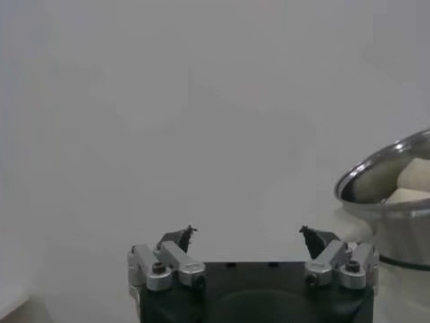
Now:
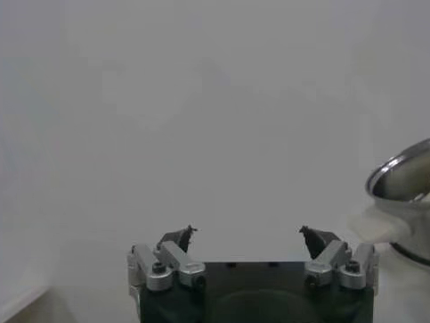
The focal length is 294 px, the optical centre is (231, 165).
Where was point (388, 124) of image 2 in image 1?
[360, 129]
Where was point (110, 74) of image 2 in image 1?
[90, 83]
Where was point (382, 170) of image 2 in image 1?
[350, 175]
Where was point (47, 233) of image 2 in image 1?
[28, 241]
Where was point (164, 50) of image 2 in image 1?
[143, 59]
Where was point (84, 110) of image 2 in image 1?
[64, 118]
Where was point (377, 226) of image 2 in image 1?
[344, 227]
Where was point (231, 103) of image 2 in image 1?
[210, 110]
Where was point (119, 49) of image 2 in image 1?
[99, 58]
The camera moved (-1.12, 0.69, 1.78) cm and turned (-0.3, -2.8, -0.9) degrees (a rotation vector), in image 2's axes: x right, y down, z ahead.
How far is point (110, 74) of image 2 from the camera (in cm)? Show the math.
Same point in image 1: (90, 83)
Lens distortion: small
Without the rotation = (90, 83) rotated by (0.3, 2.8, 0.9) degrees = (108, 81)
Disparity in y = 81 − 74 = 7 px, too small to triangulate
Estimated depth ≈ 55.6 cm
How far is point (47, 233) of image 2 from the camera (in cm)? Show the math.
Same point in image 1: (28, 241)
Lens distortion: small
Without the rotation = (28, 241) rotated by (0.3, 2.8, 0.9) degrees = (48, 234)
Disparity in x = 48 − 47 = 1 px, too small to triangulate
Estimated depth ≈ 59.1 cm
